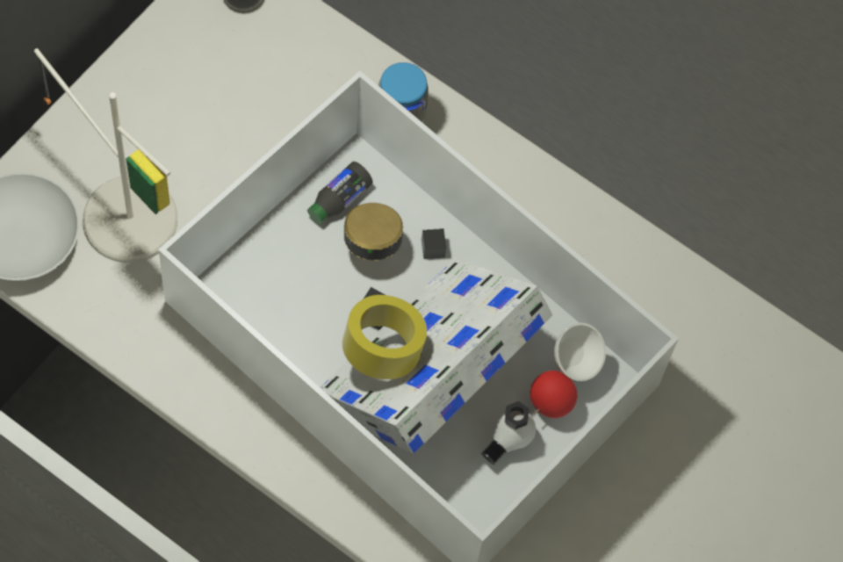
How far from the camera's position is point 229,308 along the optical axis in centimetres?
283.6

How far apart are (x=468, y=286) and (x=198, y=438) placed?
0.43 meters

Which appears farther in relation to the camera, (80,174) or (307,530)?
(307,530)

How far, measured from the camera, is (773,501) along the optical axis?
2945 mm

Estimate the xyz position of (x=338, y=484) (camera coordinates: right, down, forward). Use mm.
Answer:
(-116, 283, 2918)

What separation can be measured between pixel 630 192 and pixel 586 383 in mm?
1127

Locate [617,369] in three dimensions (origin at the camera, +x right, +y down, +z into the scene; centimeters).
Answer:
(28.2, 12.7, 301.4)

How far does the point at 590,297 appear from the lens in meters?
2.95

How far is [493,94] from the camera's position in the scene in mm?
4145

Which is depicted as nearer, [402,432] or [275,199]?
[402,432]

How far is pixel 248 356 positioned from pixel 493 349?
34.2 cm

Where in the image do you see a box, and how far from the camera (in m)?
[451,356], 2.846 m

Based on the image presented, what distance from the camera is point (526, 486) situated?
2930 millimetres

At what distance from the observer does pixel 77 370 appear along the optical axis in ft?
12.62

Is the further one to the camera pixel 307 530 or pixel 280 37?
pixel 307 530

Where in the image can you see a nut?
[520, 408]

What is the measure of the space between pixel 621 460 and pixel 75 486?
93.4 centimetres

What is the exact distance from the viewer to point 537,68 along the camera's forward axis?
4176 mm

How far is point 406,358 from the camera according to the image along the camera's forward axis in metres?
2.82
